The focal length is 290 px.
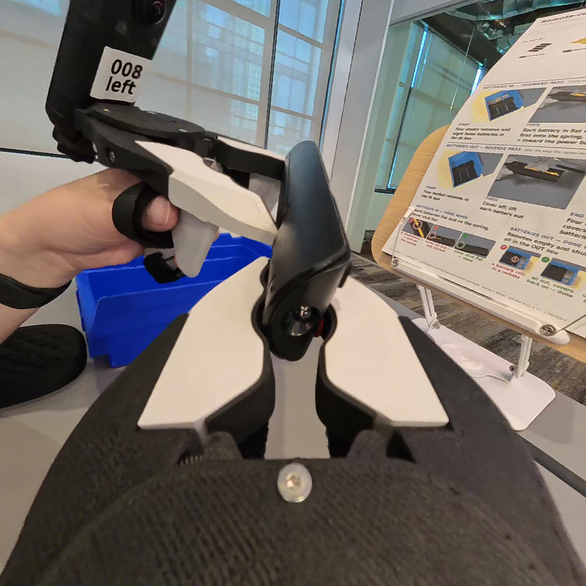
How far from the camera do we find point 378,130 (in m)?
3.293

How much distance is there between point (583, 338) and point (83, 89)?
0.449m

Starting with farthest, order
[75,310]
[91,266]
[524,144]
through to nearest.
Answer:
[75,310] → [524,144] → [91,266]

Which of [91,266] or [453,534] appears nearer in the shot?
[453,534]

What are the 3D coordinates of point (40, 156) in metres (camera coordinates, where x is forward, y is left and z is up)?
(2.082, 1.811, 0.988)

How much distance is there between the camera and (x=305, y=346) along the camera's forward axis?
100mm

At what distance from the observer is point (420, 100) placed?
3.940m

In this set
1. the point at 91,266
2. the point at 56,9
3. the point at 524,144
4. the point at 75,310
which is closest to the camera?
the point at 91,266

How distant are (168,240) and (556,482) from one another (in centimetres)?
42.4

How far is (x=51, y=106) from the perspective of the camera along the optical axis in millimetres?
174

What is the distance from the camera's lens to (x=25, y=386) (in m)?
0.306

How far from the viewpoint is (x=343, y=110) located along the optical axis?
3239 mm

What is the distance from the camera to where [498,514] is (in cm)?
5.1

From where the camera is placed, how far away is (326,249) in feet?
0.264

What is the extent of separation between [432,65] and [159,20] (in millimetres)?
5096

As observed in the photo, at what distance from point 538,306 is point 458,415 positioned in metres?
0.329

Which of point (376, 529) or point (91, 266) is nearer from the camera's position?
point (376, 529)

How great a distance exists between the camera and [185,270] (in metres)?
0.169

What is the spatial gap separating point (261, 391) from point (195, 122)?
3.086m

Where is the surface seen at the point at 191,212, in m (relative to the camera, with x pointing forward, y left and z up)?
(0.137, 0.048, 0.039)

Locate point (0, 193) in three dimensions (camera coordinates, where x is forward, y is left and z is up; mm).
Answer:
(2057, 2052, 710)

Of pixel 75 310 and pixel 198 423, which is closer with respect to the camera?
pixel 198 423

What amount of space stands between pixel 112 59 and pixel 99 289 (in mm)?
404
